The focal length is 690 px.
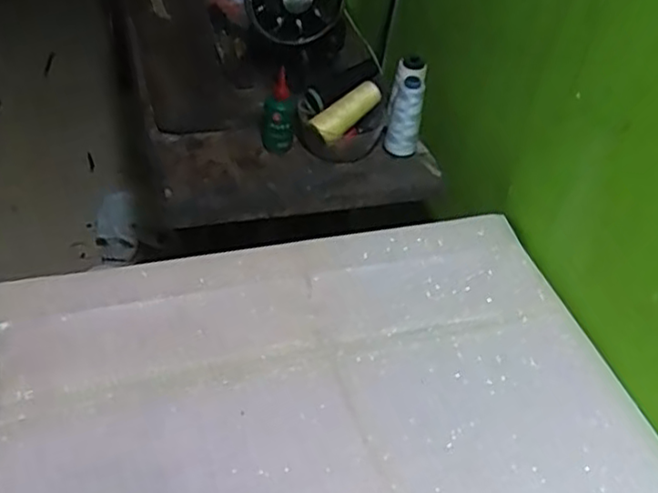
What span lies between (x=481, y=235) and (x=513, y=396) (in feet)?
0.760

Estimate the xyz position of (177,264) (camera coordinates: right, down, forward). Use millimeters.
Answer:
(-172, 20, 789)

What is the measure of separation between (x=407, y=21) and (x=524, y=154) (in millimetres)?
393

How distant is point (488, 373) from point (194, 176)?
0.463m

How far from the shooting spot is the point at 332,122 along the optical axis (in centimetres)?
96.1

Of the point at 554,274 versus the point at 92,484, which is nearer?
the point at 92,484

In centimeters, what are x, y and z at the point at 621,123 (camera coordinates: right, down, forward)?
(29.5, -12.4, 69.6)

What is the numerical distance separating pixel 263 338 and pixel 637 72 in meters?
0.455

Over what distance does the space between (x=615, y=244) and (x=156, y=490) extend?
1.657ft

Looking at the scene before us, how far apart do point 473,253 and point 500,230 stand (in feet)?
0.217

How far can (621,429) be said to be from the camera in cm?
69.1

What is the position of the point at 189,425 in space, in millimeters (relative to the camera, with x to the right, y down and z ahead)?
(-129, 165, 647)

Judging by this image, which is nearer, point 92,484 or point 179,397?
point 92,484

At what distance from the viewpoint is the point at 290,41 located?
1.014m

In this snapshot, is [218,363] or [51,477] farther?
[218,363]

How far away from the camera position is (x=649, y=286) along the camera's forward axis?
0.672m

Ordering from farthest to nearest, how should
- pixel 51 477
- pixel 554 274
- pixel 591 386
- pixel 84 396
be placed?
pixel 554 274 > pixel 591 386 > pixel 84 396 > pixel 51 477

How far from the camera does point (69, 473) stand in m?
0.603

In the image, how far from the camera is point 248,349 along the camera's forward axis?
2.348ft

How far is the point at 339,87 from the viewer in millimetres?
964

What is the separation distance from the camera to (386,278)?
2.624 ft

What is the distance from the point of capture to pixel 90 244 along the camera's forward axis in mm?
1878

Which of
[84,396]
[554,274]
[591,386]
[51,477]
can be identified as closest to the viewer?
[51,477]
